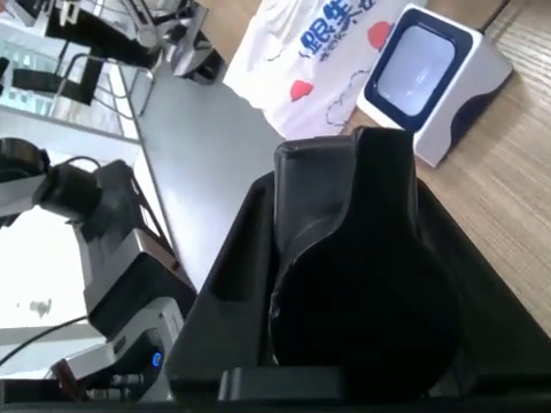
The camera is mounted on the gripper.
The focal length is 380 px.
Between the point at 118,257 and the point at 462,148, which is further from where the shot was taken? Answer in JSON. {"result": "point at 118,257"}
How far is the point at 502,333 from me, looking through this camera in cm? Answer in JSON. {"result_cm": 6.9}
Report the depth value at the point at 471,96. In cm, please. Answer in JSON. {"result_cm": 29.9}
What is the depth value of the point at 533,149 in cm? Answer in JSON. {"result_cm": 27.8}
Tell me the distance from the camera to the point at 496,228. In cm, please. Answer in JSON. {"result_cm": 29.1}
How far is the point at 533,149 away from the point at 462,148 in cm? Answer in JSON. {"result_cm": 5.9}
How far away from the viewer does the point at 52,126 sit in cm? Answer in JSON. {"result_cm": 278.0}
